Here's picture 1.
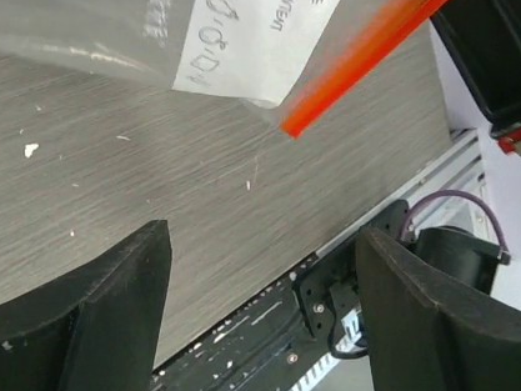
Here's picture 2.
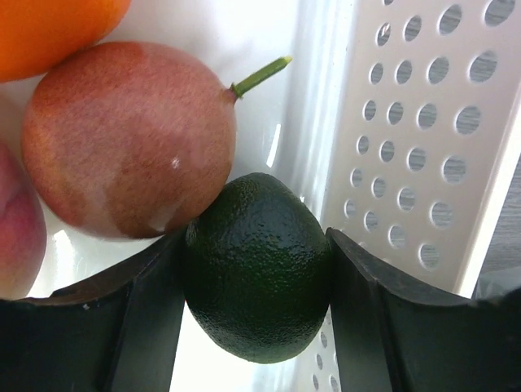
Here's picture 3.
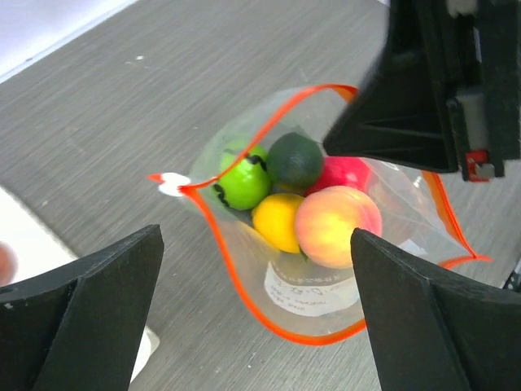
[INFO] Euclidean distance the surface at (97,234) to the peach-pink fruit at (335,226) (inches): 11.3
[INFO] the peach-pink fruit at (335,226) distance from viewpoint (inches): 10.7
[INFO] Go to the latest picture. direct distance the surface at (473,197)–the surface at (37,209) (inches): 22.6
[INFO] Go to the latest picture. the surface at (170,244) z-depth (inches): 15.2
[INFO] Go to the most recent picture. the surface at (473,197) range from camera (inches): 17.0
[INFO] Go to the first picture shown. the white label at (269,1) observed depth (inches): 6.7
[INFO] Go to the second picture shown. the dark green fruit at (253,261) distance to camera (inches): 4.2
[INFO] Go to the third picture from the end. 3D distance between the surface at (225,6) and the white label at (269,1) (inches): 0.6
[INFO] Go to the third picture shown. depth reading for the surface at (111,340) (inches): 3.8
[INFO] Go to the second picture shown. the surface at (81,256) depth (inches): 5.5
